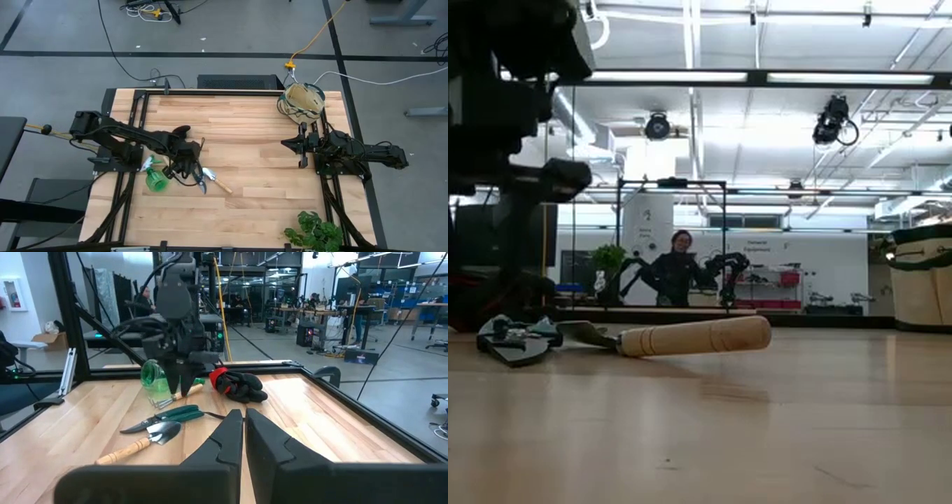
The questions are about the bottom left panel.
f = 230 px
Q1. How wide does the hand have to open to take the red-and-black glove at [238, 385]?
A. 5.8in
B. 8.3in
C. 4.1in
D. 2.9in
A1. D

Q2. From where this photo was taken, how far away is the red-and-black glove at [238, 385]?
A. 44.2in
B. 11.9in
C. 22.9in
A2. C

